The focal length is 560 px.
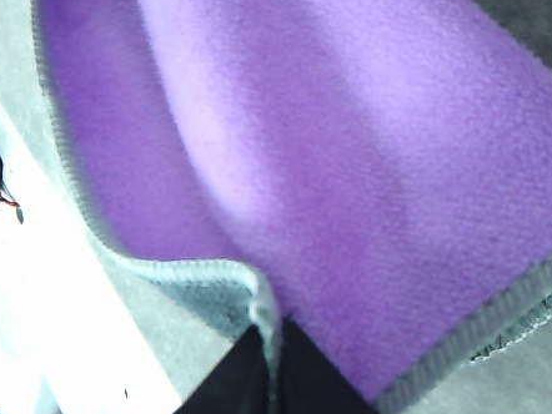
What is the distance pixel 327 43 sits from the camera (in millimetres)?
170

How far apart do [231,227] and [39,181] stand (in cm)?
31.9

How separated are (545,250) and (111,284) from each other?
0.993 feet

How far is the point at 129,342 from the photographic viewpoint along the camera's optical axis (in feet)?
1.238

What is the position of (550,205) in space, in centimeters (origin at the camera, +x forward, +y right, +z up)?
(13.3, 6.4, 0.0)

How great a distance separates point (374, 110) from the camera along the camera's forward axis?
160 mm

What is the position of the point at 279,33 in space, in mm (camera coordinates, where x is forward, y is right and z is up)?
(178, 1, 55)

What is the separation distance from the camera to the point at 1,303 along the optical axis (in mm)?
600

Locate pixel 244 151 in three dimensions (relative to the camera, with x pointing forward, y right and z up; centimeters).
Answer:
(17.1, -1.0, 1.7)

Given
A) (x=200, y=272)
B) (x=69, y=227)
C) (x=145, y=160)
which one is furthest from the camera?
(x=69, y=227)

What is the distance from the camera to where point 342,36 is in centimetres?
16.8

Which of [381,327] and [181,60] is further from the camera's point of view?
[181,60]

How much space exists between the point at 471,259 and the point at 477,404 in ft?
0.224

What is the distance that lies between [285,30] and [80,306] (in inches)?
12.66

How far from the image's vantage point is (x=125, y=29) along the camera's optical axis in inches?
8.18

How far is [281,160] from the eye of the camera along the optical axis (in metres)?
0.166

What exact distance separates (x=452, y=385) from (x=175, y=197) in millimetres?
109

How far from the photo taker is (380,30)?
161mm

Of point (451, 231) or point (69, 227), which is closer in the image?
point (451, 231)

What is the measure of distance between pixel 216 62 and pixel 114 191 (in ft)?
0.175

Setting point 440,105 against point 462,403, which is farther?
point 462,403

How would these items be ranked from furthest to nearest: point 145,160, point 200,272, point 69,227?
point 69,227 > point 145,160 > point 200,272

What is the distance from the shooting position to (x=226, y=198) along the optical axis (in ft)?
0.554
